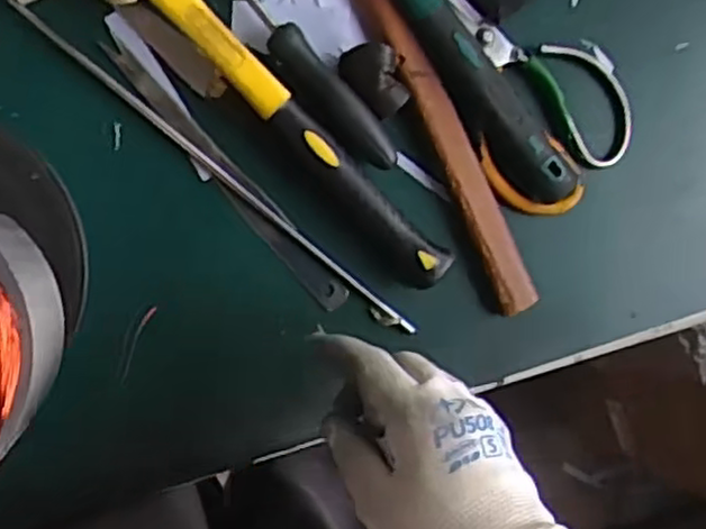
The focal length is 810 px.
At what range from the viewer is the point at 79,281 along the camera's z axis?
1.525 ft

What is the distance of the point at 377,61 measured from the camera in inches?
19.07

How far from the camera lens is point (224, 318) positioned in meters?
0.510

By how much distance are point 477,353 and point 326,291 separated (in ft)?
0.371

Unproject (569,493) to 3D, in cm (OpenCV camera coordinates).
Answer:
(39.3, 41.8, 149.1)

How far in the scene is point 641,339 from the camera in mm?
558

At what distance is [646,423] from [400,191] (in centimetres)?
74.1

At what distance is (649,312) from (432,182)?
0.177 metres

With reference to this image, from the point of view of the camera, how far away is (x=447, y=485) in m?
0.342

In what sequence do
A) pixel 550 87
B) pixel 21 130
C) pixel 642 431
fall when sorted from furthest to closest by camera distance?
pixel 642 431 > pixel 550 87 > pixel 21 130

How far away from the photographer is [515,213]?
0.547m

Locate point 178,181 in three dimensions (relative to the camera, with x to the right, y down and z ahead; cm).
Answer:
(-10.7, -5.1, 48.9)

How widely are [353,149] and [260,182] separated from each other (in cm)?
6.1

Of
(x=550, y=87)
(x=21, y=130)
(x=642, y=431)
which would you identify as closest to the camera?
(x=21, y=130)

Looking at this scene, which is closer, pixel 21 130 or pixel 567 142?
pixel 21 130

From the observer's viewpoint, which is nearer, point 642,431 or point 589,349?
point 589,349

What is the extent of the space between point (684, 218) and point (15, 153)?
1.433 feet

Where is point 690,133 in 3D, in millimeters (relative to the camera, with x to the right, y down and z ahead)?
(228, -89, 562)

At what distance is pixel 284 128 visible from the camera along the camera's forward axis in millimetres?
471

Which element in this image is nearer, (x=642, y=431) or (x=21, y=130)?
(x=21, y=130)

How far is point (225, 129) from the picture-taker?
48.0cm

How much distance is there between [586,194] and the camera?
544 mm

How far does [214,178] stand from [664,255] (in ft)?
1.017
